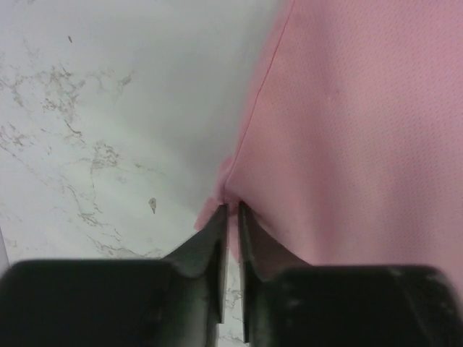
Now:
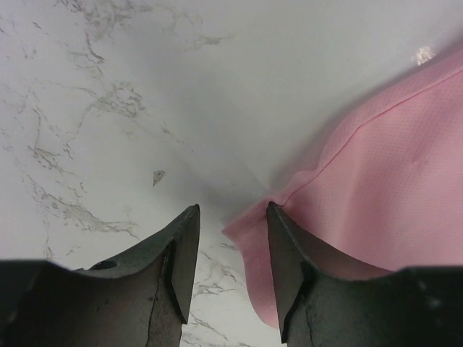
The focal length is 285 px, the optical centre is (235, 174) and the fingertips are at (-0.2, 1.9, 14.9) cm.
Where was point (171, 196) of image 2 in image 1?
[169, 217]
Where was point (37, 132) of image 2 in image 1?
[76, 202]
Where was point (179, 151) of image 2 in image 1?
[154, 177]
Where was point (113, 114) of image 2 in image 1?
[105, 169]
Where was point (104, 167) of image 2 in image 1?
[120, 211]
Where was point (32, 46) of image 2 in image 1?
[47, 145]
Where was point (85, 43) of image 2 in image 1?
[67, 127]
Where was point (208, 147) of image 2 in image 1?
[169, 164]
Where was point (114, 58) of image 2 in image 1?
[85, 128]
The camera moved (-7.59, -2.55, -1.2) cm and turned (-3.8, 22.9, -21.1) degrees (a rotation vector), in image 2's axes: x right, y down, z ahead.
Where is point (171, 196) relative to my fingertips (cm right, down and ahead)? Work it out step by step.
Match in image 1: (169, 217)
Lens distortion: small
Corrected for the turn = (169, 217) rotated by (3.8, -22.9, 21.1) degrees = (21, 149)
Parallax in x = 21 - 171 = -150 px
Pixels from centre = 21 - 235 = -214 px
Depth = (focal length * move right - pixels from centre * move ahead) / parallax = (285 * (-7.59) - (-214) * (-1.2)) / (-150) = (-2163.15 - 256.8) / (-150) = -2419.95 / (-150) = 16.1 cm
Right of the camera = (x - centre x) * depth / focal length = (171 - 235) * 16.1 / 285 = -3.6 cm
Down from the camera = (y - centre y) * depth / focal length = (196 - 174) * 16.1 / 285 = 1.2 cm
Offset = (right, down, depth) - fingertips = (-3.6, 1.2, 16.1) - (-0.2, 1.9, 14.9) = (-3.4, -0.7, 1.2) cm
Is that point where the fingertips would close? maybe
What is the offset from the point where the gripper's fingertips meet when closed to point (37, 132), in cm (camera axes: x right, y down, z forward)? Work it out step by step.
Match in image 1: (76, 202)
Lens distortion: small
Corrected for the turn = (76, 202) rotated by (3.8, -22.9, 21.1) degrees = (-124, 80)
Parallax in x = -124 - 37 = -161 px
Pixels from centre = -124 - 235 = -359 px
Depth = (focal length * move right - pixels from centre * move ahead) / parallax = (285 * (-7.59) - (-359) * (-1.2)) / (-161) = (-2163.15 - 430.8) / (-161) = -2593.95 / (-161) = 16.1 cm
Right of the camera: about -11.4 cm
Down from the camera: about -2.4 cm
Offset = (right, down, depth) - fingertips = (-11.4, -2.4, 16.1) - (-0.2, 1.9, 14.9) = (-11.2, -4.3, 1.2) cm
Is that point where the fingertips would close? no
